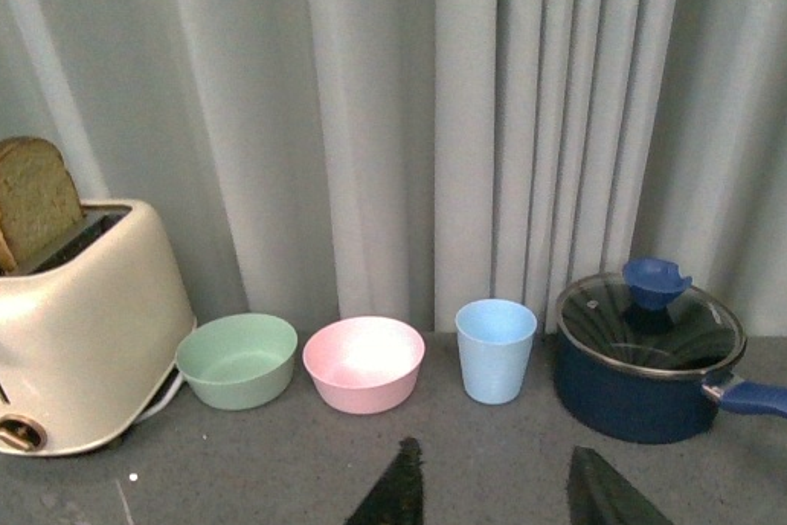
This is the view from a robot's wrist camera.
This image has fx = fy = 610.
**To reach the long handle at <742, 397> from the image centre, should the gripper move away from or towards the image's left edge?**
away from

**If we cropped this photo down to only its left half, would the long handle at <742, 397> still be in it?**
no

